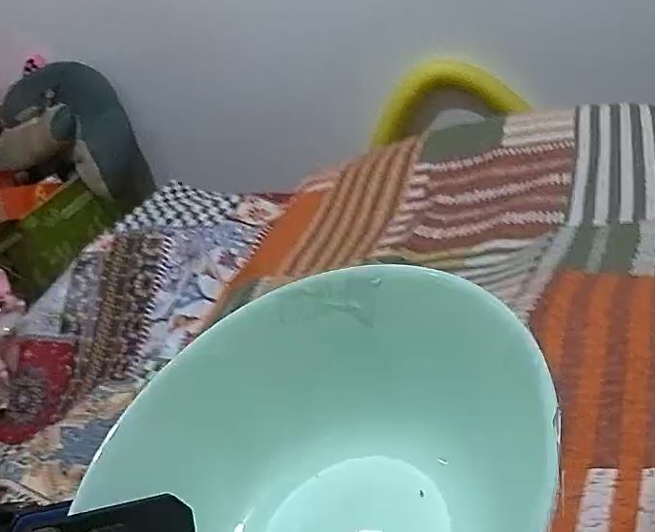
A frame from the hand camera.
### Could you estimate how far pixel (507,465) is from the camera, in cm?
Roughly 12.5 centimeters.

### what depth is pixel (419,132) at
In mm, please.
Roughly 1461 millimeters from the viewpoint.

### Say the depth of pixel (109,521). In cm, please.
It's roughly 14.5 centimeters from the lens.

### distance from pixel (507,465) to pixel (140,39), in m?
approx 1.696 meters

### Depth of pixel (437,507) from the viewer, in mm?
The depth is 145 millimeters.

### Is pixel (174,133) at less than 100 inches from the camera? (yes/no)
Yes

